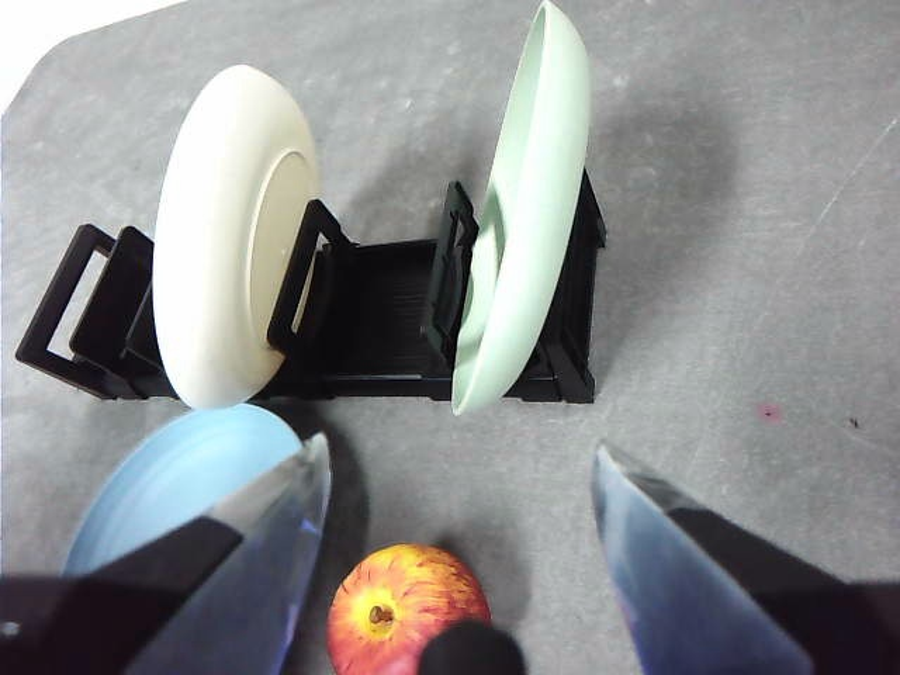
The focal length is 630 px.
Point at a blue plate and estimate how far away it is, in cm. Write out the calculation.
Location: (204, 456)
Opposite edges: (75, 539), (270, 413)
Apparent size = √((270 - 75)² + (539 - 413)²) = 232 px
Real size ≈ 16.0 cm
Depth = focal length × real size / apparent size = 630 × 16.0 / 232 = 43.4 cm
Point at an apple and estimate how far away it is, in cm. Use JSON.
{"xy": [408, 591], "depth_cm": 27.9}
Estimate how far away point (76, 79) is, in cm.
82.5
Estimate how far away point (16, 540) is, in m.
0.479
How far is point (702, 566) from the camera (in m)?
0.088
